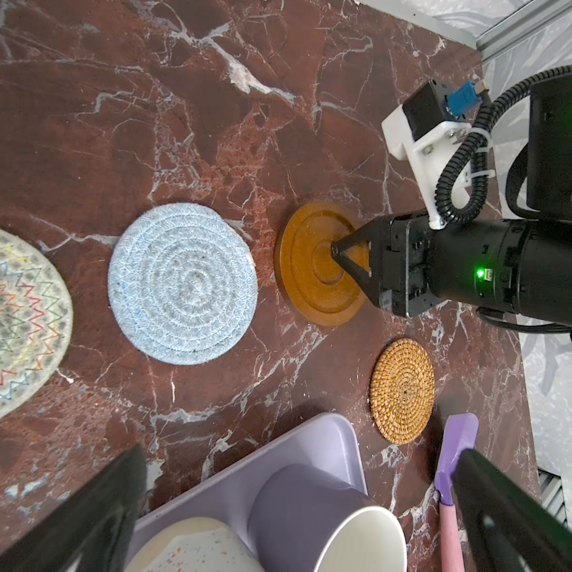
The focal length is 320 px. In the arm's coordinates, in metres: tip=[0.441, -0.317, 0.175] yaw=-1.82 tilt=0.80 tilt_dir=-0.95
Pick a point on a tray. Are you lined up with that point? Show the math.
Tray: pixel (321, 444)
Spot straight below the gripper: (168, 386)
Gap right in the image ≈ 0.134 m
Gap up in the image ≈ -0.061 m
Image right, in the arm's axes = (cos(yaw), sin(yaw)) = (cos(-1.82), sin(-1.82)) = (-0.247, -0.969)
Image up, in the arm's axes = (-sin(yaw), cos(yaw)) = (0.969, -0.247)
Move = gap right × image right + gap up × image up = 0.134 × (-0.247, -0.969) + (-0.061) × (0.969, -0.247) = (-0.092, -0.115) m
New position = tip + move = (0.441, -0.317) + (-0.092, -0.115) = (0.349, -0.432) m
Length of the move = √((-0.092)² + (-0.115)²) = 0.147 m
Lined up (within 0.02 m)? 0.147 ≥ 0.02, so no
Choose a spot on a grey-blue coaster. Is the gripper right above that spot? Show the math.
Grey-blue coaster: pixel (184, 287)
Spot straight below the gripper: (168, 386)
Gap right in the image ≈ 0.006 m
Gap up in the image ≈ 0.066 m
Image right, in the arm's axes = (cos(yaw), sin(yaw)) = (cos(-1.82), sin(-1.82)) = (-0.247, -0.969)
Image up, in the arm's axes = (-sin(yaw), cos(yaw)) = (0.969, -0.247)
Move = gap right × image right + gap up × image up = 0.006 × (-0.247, -0.969) + 0.066 × (0.969, -0.247) = (0.062, -0.022) m
New position = tip + move = (0.441, -0.317) + (0.062, -0.022) = (0.503, -0.339) m
Length of the move = √(0.062² + (-0.022)²) = 0.066 m
Lined up (within 0.02 m)? 0.066 ≥ 0.02, so no
